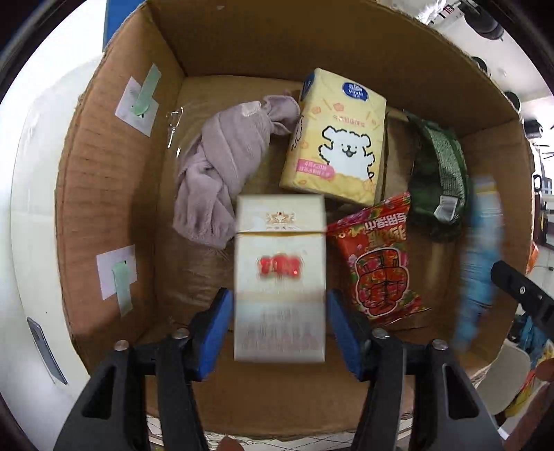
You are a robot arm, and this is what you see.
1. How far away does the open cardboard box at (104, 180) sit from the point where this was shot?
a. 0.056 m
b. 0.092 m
b. 0.092 m
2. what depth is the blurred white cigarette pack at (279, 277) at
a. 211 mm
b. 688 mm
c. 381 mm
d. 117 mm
d. 117 mm
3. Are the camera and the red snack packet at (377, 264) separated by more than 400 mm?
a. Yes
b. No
b. No
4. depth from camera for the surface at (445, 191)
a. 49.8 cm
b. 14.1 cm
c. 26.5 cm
b. 14.1 cm
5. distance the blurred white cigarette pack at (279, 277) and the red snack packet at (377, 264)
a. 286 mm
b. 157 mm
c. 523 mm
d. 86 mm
d. 86 mm
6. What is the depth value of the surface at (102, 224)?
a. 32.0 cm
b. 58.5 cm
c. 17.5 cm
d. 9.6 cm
d. 9.6 cm
